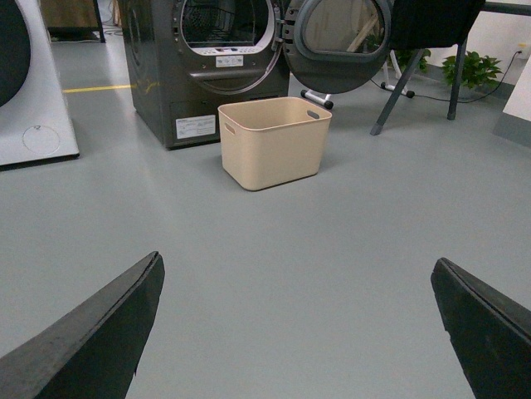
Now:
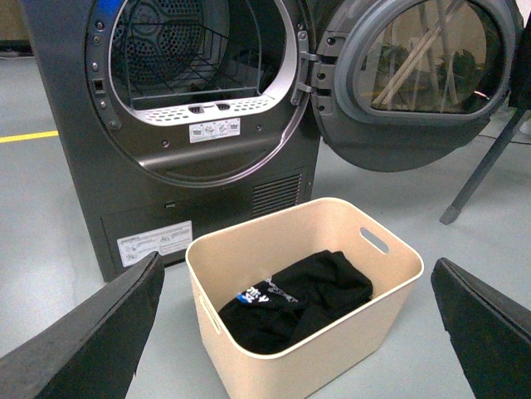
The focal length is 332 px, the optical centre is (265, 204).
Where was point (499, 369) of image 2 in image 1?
on the gripper
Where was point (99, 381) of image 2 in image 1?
on the gripper
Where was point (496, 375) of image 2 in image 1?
on the gripper
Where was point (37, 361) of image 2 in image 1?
on the gripper
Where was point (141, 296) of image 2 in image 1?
on the gripper
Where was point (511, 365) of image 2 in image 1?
on the gripper
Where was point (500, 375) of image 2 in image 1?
on the gripper
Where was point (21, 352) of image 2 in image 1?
on the gripper
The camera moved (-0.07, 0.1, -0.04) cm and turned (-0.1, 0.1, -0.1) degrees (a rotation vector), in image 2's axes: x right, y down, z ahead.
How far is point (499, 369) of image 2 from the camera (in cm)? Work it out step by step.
Match in image 1: it moves with the camera, so can't triangulate
Estimated depth: about 7.6 cm
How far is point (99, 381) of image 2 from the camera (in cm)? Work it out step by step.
Match in image 1: it moves with the camera, so can't triangulate
Estimated depth: about 7.0 cm
